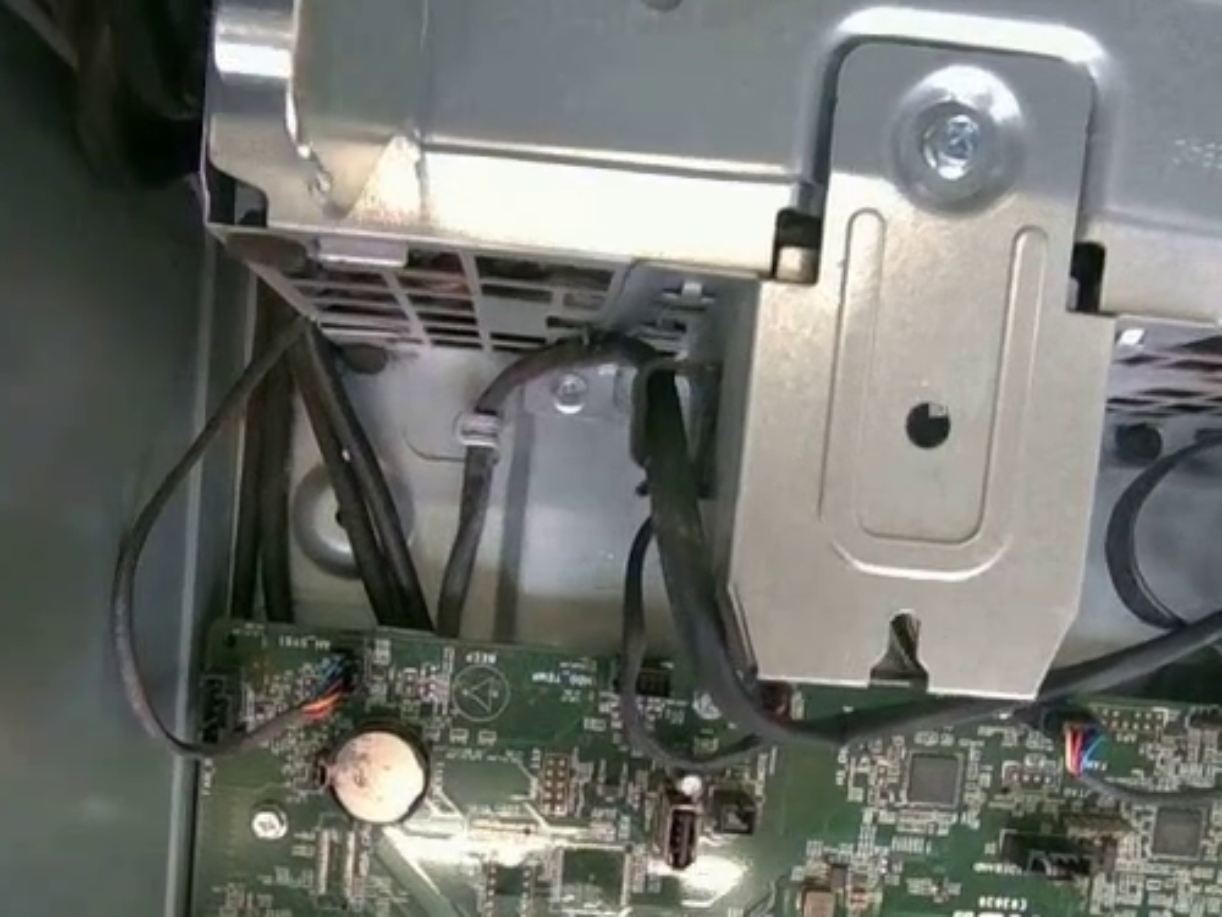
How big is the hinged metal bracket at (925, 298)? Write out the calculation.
Real span: about 7.4 cm
Edge pixels: (895, 615), (949, 50)
Span in pixels = sqrt((949 - 895)^2 + (615 - 50)^2) = 568 px
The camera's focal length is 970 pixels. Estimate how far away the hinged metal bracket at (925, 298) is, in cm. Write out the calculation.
Depth = focal length * real span / span in pixels = 970 * 7.4 / 568 = 12.6 cm
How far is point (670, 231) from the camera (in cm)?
12.8
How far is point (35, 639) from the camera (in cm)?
14.2
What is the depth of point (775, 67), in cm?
12.5
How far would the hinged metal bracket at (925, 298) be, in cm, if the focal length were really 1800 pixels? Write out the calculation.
Depth = focal length * real span / span in pixels = 1800 * 7.4 / 568 = 23.5 cm
